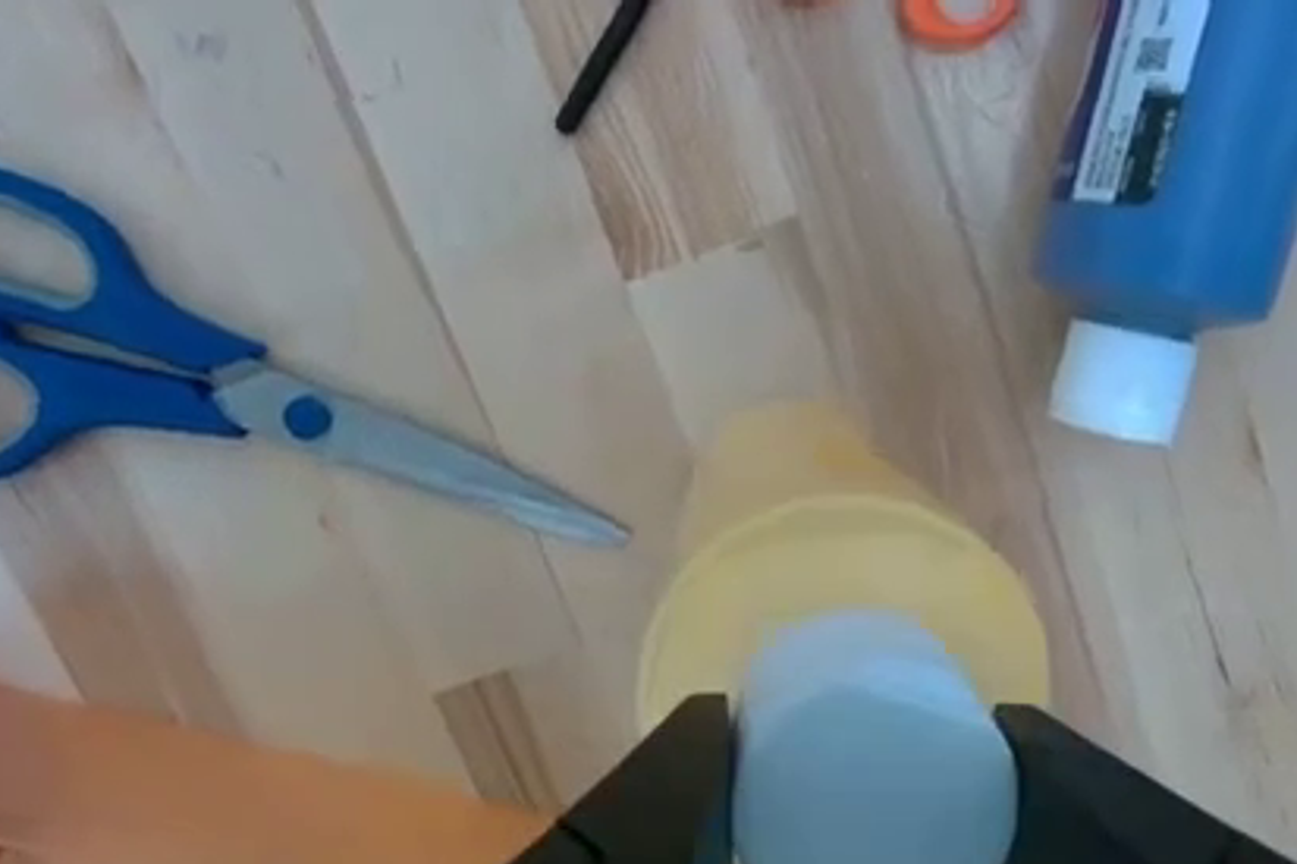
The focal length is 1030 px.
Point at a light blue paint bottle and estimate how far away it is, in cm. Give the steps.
Pixel: (1213, 89)
Endpoints: (1058, 167), (1291, 235)
Apparent span = sqrt((1291 - 1058)^2 + (235 - 167)^2) = 243 px
Physical span: about 4.6 cm
Distance from the camera = focal length * physical span / apparent span = 1030 * 4.6 / 243 = 19.5 cm
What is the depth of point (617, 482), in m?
0.256
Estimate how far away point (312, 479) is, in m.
0.256
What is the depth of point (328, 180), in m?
0.238
